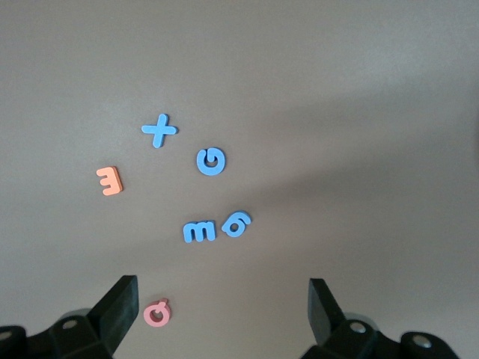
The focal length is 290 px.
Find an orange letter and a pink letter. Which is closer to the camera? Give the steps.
Orange letter: pixel (110, 181), depth: about 33.3 cm
Pink letter: pixel (156, 313), depth: about 36.7 cm
Comparison: 33.3 < 36.7
Closer to the camera: orange letter
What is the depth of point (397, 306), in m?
0.373
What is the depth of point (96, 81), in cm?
31.7
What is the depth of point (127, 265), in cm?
36.2
